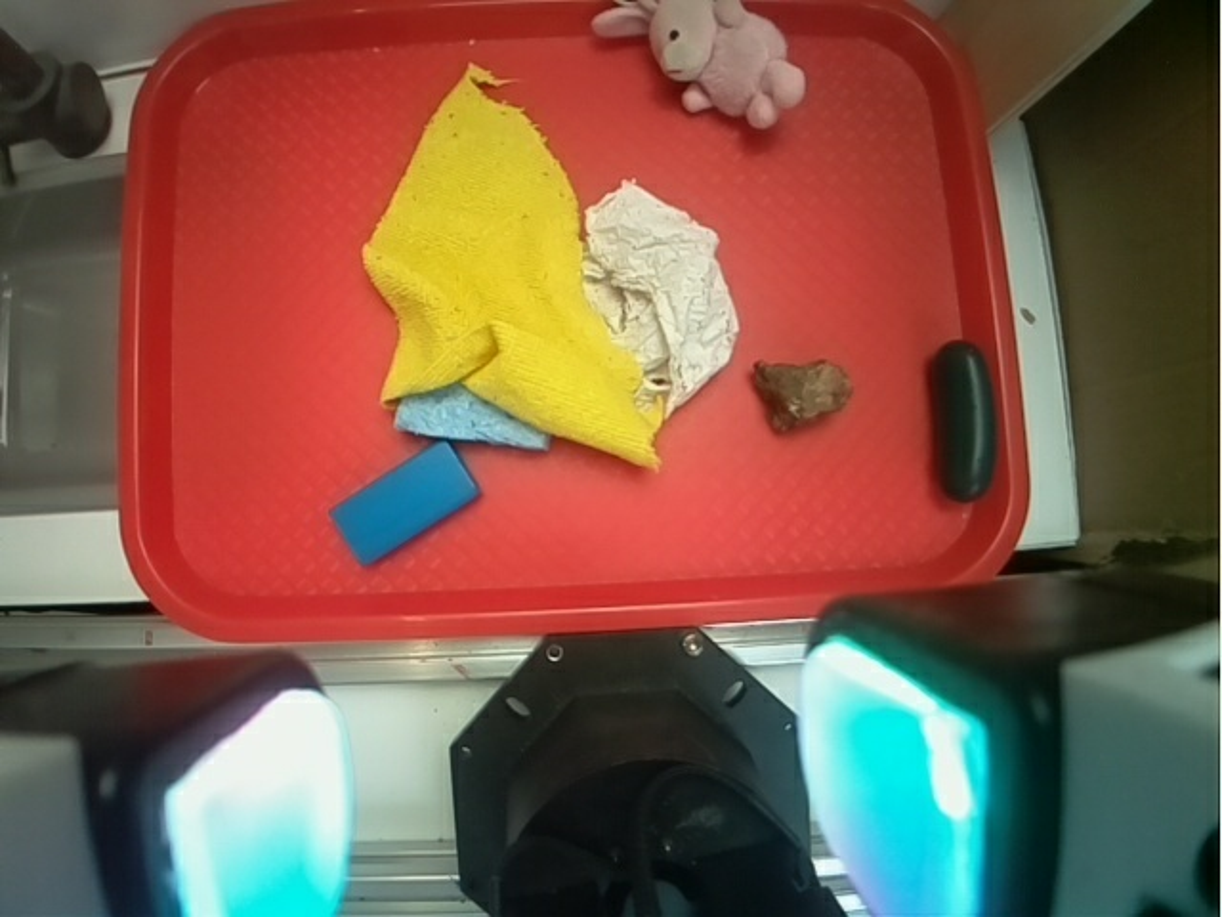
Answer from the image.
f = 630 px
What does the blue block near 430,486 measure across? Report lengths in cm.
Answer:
Roughly 2.9cm.
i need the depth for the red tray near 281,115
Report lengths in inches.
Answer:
Roughly 11.7in.
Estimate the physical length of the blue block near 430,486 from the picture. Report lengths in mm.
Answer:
Roughly 61mm.
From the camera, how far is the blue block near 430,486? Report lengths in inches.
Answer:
Roughly 10.9in.
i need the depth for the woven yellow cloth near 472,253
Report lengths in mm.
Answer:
Roughly 289mm.
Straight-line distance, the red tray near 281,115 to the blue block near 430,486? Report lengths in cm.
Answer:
Roughly 20.0cm.
